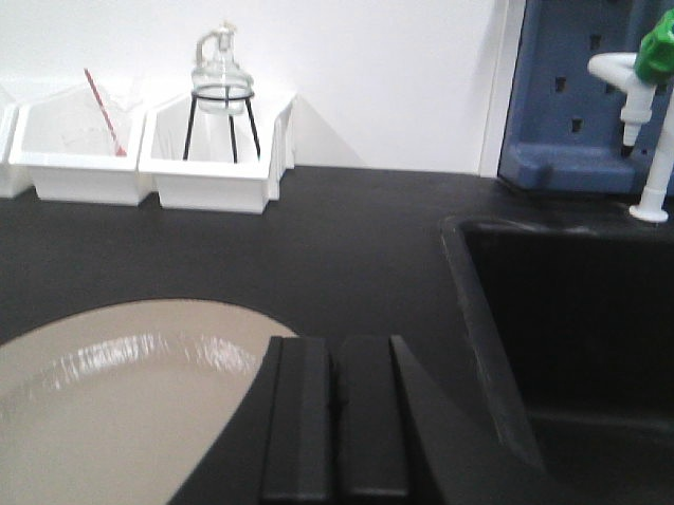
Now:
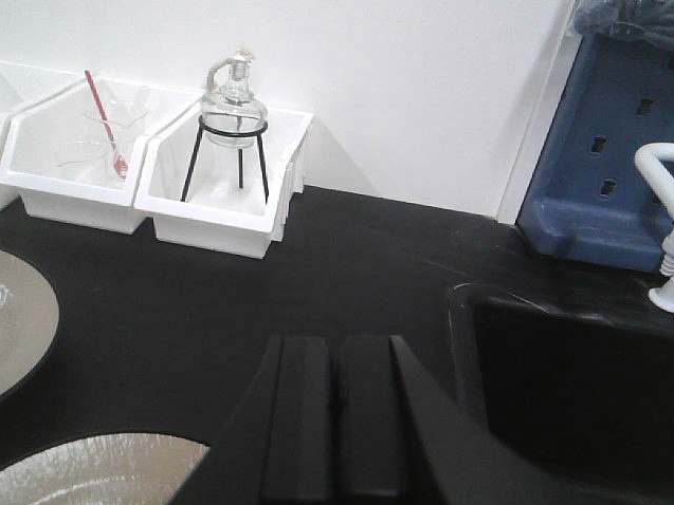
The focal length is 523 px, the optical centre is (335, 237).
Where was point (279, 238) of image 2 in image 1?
[276, 196]
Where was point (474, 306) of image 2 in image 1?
[466, 233]
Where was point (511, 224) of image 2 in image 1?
[493, 176]
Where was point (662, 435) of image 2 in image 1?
[667, 346]
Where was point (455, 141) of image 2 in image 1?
[430, 102]
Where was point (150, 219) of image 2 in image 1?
[155, 193]
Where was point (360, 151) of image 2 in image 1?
[343, 124]
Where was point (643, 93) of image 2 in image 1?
[592, 31]
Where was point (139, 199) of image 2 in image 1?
[142, 161]
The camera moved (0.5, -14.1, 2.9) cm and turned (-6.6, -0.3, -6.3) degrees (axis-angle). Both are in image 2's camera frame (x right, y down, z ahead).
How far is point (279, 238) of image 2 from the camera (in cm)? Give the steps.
Match in image 1: (276, 196)
Lens distortion: small
Corrected for the turn = (276, 196) rotated by (6.6, 0.3, 6.3) degrees = (286, 128)
Parallax in y = 128 - 238 = -110 px
Pixels from centre = 128 - 237 = -109 px
Depth = (focal length · move down - pixels from centre · move ahead) / parallax = (523 · (-14.1) - (-109) · 2.9) / (-110) = (-7374.3 - (-316.1)) / (-110) = -7058.2 / (-110) = 64.2 cm
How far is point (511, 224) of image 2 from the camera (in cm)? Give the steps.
Match in image 1: (493, 176)
Lens distortion: small
Corrected for the turn = (493, 176) rotated by (6.6, 0.3, 6.3) degrees = (508, 132)
Parallax in y = 132 - 224 = -92 px
Pixels from centre = 132 - 237 = -105 px
Depth = (focal length · move down - pixels from centre · move ahead) / parallax = (523 · (-14.1) - (-105) · 2.9) / (-92) = (-7374.3 - (-304.5)) / (-92) = -7069.8 / (-92) = 76.8 cm
